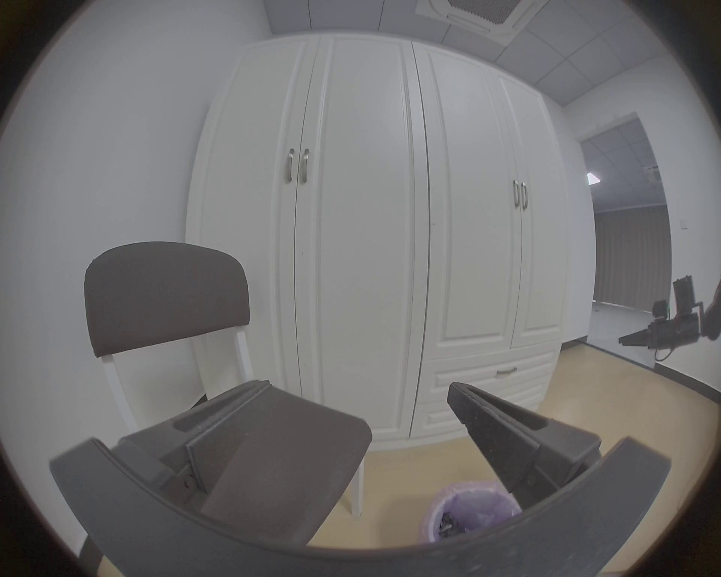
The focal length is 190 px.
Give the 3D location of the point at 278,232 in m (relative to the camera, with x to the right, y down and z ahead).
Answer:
(-0.238, -0.166, 0.529)

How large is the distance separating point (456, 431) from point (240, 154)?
1.34 meters

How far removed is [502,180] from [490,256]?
0.978ft

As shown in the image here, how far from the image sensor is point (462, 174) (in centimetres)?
54.7

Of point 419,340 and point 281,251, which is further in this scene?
point 419,340

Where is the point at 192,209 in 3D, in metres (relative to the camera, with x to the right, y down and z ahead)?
(-0.555, -0.266, 0.492)

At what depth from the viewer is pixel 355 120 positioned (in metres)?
0.50

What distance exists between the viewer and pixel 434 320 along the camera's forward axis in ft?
1.96

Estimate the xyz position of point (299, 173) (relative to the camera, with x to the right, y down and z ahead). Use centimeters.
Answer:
(-18.0, -34.3, 51.1)

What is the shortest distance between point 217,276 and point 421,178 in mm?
634

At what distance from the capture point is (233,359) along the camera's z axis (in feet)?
1.83

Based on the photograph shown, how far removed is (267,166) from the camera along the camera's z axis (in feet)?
1.64

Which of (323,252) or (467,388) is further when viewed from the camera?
(323,252)

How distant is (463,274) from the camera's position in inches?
23.15

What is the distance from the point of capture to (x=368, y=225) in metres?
0.55

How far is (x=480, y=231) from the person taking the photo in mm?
575

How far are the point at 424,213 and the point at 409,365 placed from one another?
1.605 feet

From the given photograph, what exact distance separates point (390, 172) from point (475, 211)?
30.9cm

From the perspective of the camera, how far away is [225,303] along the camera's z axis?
0.42 m

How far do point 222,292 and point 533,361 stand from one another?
1.19m
